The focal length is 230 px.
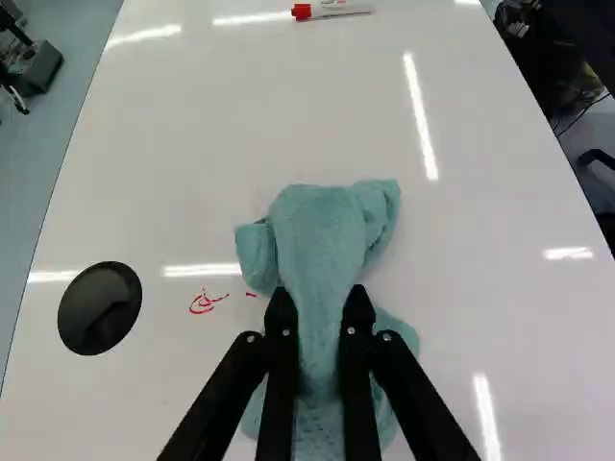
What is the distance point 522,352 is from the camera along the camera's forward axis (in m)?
0.189

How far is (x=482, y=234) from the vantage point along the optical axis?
22.4cm

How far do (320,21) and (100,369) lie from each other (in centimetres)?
50.6

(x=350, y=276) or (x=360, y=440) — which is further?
(x=350, y=276)

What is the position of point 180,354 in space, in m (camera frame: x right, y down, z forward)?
(-0.122, 0.103, 0.203)

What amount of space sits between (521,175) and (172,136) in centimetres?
40.5

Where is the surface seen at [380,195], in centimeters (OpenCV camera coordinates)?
(4.6, -3.2, 16.7)

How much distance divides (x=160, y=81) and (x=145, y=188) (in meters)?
0.173

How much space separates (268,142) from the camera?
0.272m

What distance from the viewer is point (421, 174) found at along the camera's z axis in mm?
248

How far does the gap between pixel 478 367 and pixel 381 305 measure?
9.1cm

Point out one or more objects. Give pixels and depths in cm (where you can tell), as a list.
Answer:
- black round cap (99,307): 22.0 cm
- green towel (327,235): 12.8 cm
- red-capped marker (332,11)

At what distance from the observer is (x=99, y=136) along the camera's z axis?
0.291 m

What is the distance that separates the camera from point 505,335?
194 millimetres

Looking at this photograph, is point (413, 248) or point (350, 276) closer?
point (350, 276)

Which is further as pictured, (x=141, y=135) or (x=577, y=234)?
(x=141, y=135)

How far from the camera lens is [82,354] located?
0.207 meters

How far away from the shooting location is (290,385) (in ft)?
0.328
